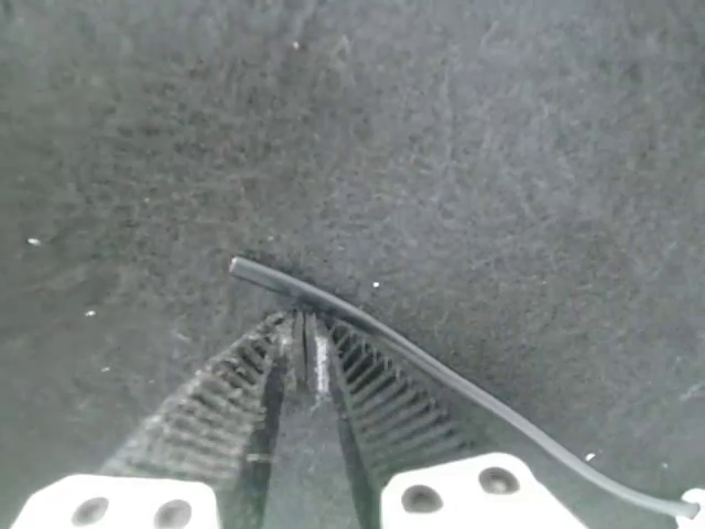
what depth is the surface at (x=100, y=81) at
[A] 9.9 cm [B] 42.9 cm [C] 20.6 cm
A

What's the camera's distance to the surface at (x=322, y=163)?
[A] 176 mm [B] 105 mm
B

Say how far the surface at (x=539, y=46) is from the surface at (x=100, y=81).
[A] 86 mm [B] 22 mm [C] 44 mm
A

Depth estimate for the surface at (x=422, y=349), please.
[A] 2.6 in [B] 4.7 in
B

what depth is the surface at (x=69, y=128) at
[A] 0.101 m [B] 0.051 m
A

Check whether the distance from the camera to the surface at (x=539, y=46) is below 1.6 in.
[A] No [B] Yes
A

